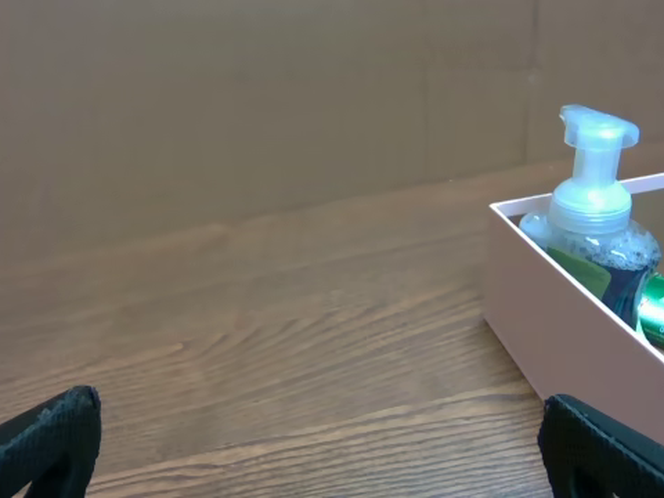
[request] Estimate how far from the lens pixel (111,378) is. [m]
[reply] about 0.364 m
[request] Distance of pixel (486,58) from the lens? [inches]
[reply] about 22.2 in
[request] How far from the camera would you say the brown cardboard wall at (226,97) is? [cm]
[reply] about 53.2 cm
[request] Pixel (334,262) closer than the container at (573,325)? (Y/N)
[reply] N
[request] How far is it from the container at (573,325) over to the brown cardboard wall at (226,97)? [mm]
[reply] about 446 mm
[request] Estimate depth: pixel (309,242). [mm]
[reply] about 525 mm
